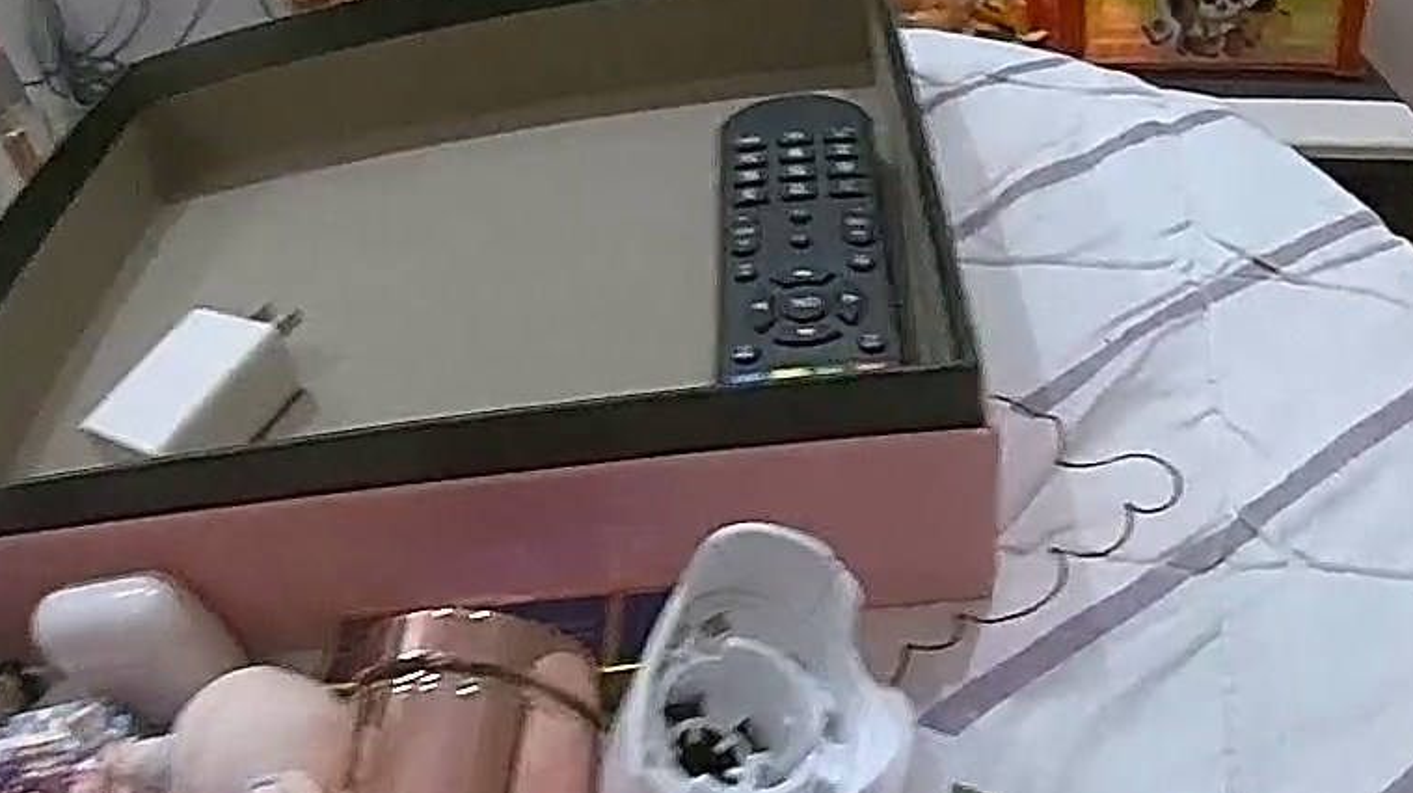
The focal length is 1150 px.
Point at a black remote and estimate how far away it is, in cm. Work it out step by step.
Location: (807, 276)
Opposite edges: (720, 244), (886, 230)
Size in the image = √((886 - 720)² + (244 - 230)²) = 167 px
Physical size ≈ 4.2 cm
Depth = focal length · physical size / size in the image = 1150 · 4.2 / 167 = 28.9 cm
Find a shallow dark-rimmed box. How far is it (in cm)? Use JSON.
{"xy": [475, 175], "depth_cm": 36.2}
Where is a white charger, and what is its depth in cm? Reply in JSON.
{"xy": [216, 376], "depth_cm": 27.5}
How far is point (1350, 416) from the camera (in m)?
0.24
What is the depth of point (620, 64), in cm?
37.1
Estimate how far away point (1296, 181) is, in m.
0.30
